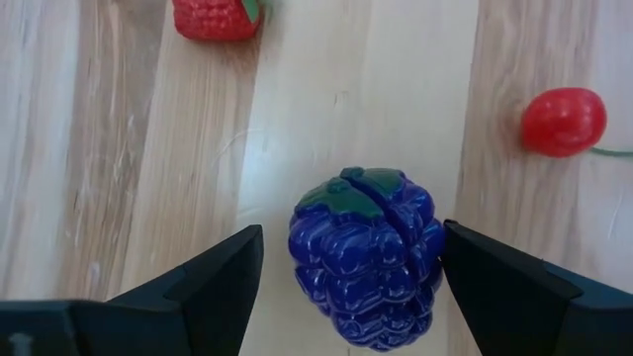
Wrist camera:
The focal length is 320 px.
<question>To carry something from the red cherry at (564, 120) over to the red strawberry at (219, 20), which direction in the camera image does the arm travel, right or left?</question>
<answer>left</answer>
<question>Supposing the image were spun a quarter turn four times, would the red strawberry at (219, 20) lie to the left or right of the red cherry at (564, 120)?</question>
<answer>left</answer>
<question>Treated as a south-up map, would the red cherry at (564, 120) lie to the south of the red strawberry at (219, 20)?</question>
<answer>no</answer>
